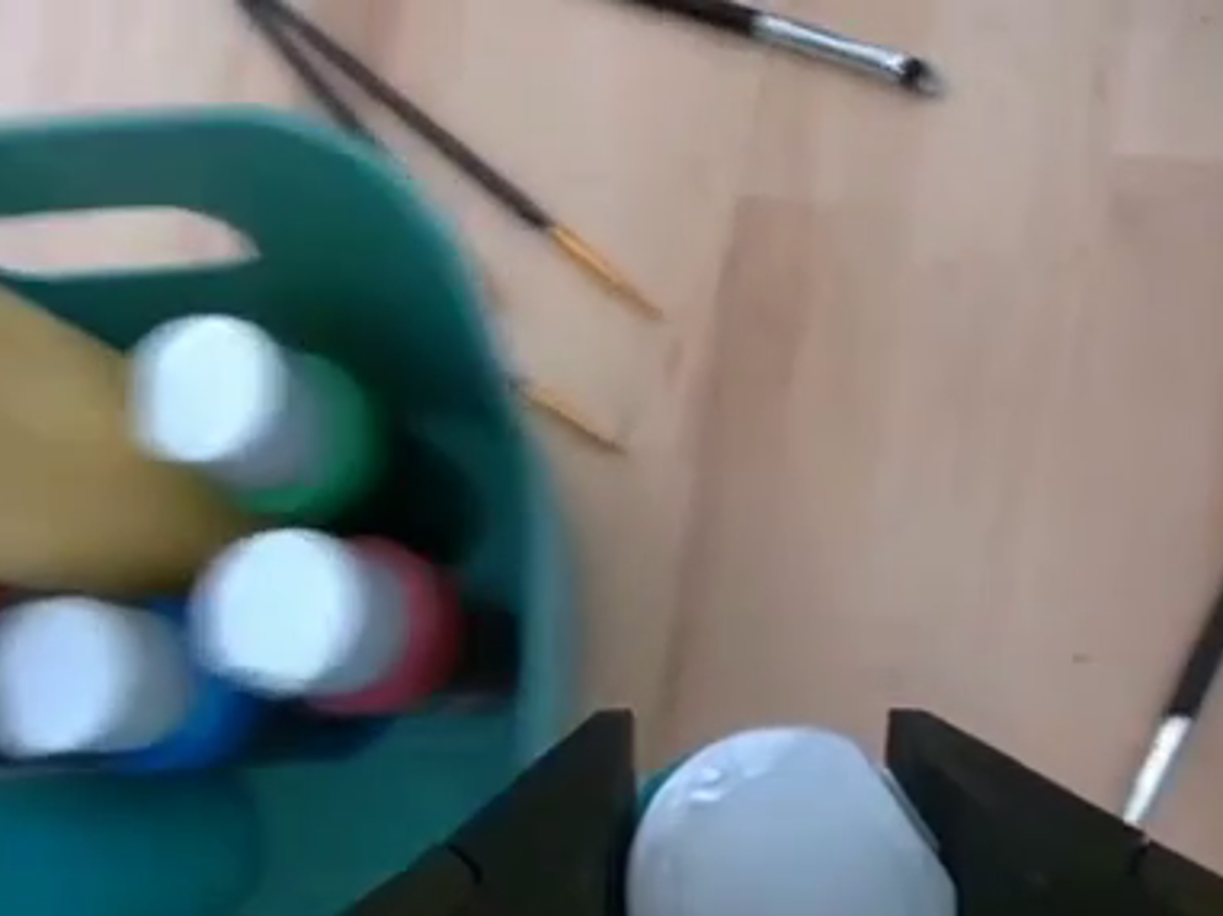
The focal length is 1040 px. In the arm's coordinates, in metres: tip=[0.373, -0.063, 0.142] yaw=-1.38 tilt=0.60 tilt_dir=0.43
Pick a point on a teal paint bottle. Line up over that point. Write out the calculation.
Teal paint bottle: pixel (782, 904)
Spot straight below the gripper: (767, 765)
Offset right in the image ~ 0.003 m
Offset up in the image ~ -0.013 m
Image right, in the arm's axes = (cos(yaw), sin(yaw)) = (cos(-1.38), sin(-1.38)) = (0.190, -0.982)
Image up, in the arm's axes = (-sin(yaw), cos(yaw)) = (0.982, 0.190)
Move = offset right * image right + offset up * image up = 0.003 * (0.190, -0.982) + (-0.013) * (0.982, 0.190) = (-0.012, -0.005) m
Goal = tip + move = (0.373, -0.063) + (-0.012, -0.005) = (0.361, -0.068) m
Length of the move = sqrt((-0.012)**2 + (-0.005)**2) = 0.013 m
Lined up before the move (within 0.02 m)? 0.013 < 0.02, so yes
